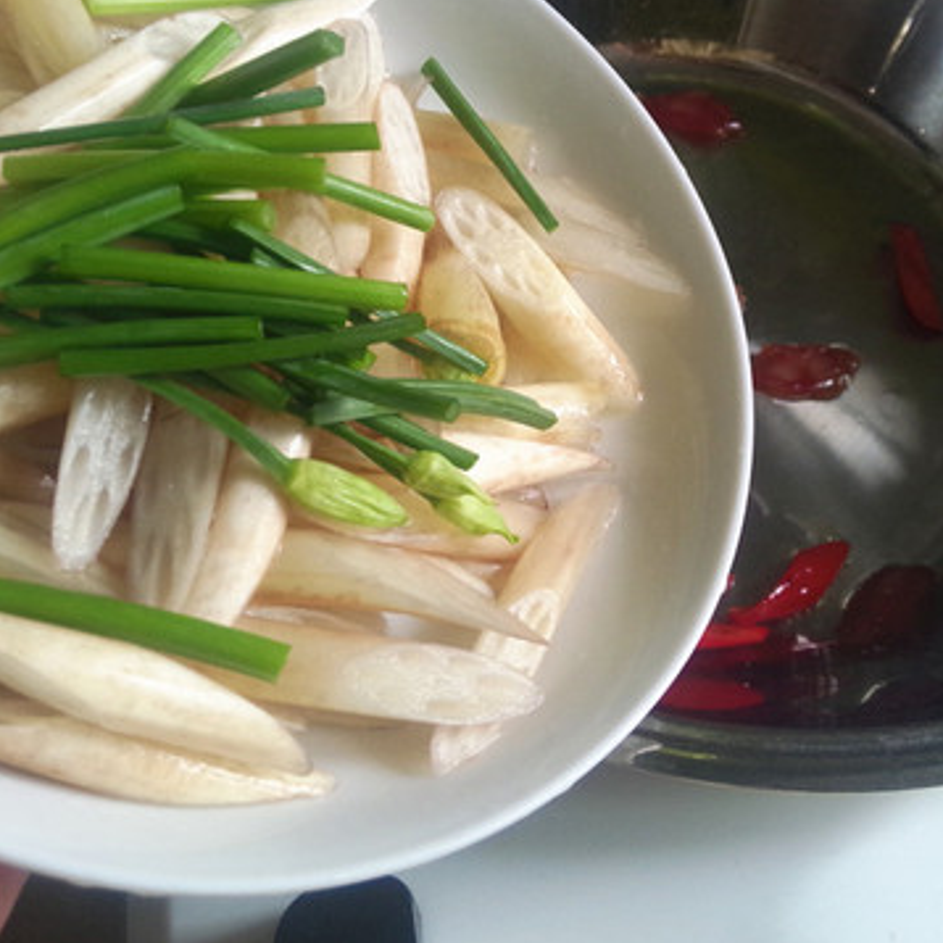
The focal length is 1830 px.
Query: Compute the depth of the dried red chili pepper @ x=796, y=586 in camera coordinates. Give it in metres. A rough figure will do.
Result: 0.52 metres.
Query: Does the chopped green onion @ x=111, y=620 sit beyond the 0.2 metres mark from the camera?
Result: Yes.
Query: What depth does the camera see the sliced white vegetable @ x=88, y=749 at? Give it in metres. A rough figure will do.
Result: 0.32 metres.
Query: Check whether the distance from the camera to the spot at x=467, y=707 is below 0.2 metres.
Result: No.
Query: I need to know: is the spot at x=891, y=607 nearer the camera than the spot at x=654, y=285 is?
Result: No.
Query: how about the spot at x=804, y=156, is it farther than 1 metre from the camera
Result: No.
